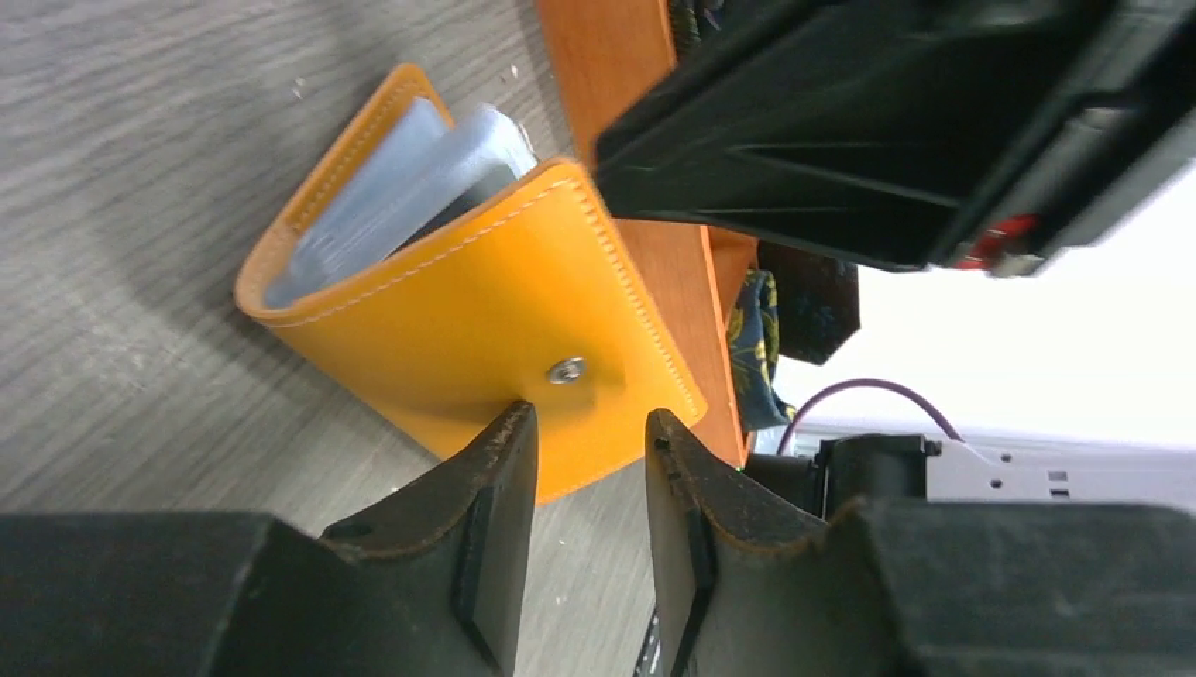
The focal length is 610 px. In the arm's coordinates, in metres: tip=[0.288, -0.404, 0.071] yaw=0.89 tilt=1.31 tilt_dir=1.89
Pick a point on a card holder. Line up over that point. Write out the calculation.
Card holder: at (504, 316)
Going straight down, the gripper lands at: (583, 415)
Gap right in the image ≈ -0.033 m
Gap up in the image ≈ 0.020 m
Image right, in the arm's axes = (cos(yaw), sin(yaw)) = (cos(0.89), sin(0.89)) = (0.629, 0.777)
Image up, in the arm's axes = (-sin(yaw), cos(yaw)) = (-0.777, 0.629)
Move = gap right × image right + gap up × image up = -0.033 × (0.629, 0.777) + 0.020 × (-0.777, 0.629) = (-0.036, -0.013) m
Target = tip + move = (0.288, -0.404) + (-0.036, -0.013) = (0.252, -0.417) m
Length of the move = √((-0.036)² + (-0.013)²) = 0.038 m
Lined up before moving (within 0.02 m)? 0.038 ≥ 0.02, so no
